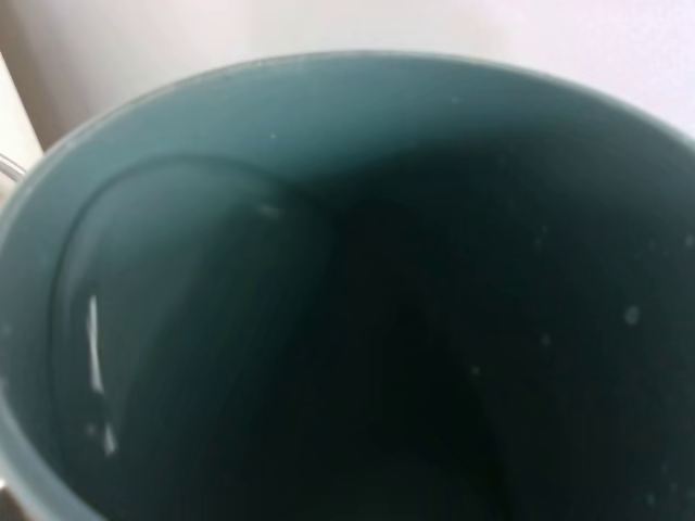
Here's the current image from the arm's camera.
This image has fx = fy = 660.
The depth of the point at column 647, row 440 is 9.1 cm.
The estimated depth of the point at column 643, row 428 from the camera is 9.4 cm.
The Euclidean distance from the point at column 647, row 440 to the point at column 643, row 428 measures 0.3 cm.
